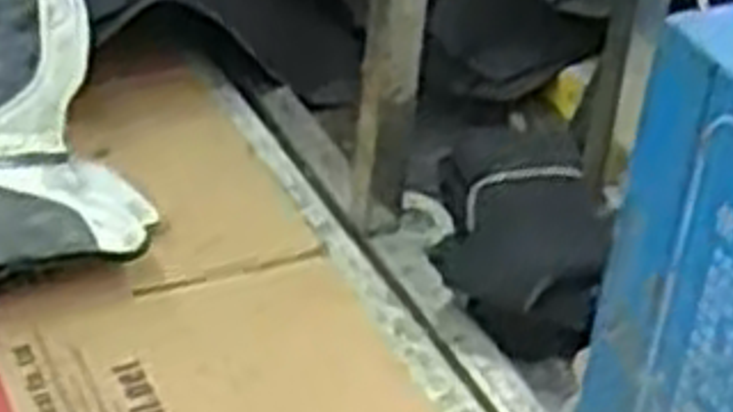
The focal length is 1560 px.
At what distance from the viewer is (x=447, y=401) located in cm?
84.7

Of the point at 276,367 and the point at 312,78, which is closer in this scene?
the point at 276,367

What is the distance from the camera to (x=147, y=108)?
41.47 inches

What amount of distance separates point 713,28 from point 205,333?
0.468 meters

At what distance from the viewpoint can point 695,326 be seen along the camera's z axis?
48.9 cm

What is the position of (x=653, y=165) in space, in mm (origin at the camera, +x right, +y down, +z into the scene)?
(92, -13, 504)

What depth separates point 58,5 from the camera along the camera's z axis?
1003 mm

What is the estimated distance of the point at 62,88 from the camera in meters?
0.975

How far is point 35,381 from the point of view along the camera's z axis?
2.709ft

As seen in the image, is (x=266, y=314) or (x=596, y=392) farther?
(x=266, y=314)

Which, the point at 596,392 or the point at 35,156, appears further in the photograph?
the point at 35,156

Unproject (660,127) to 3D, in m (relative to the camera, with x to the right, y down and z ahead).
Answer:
(0.092, -0.025, 0.494)

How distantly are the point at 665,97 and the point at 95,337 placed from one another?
1.483 ft

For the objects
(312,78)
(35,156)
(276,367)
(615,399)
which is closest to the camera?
(615,399)

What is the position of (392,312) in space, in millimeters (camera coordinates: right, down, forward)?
(15, 62, 905)

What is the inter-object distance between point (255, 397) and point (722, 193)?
0.415 m

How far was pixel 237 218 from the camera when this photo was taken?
0.954 meters

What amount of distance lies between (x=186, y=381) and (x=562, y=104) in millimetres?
391

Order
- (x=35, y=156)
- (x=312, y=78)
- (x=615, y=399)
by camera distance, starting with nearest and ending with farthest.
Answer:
(x=615, y=399)
(x=35, y=156)
(x=312, y=78)

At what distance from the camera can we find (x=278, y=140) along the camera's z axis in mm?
1070

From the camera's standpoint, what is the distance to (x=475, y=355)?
905 millimetres

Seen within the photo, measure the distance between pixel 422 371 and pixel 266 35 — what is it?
0.433 metres

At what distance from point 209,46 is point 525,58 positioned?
0.731ft
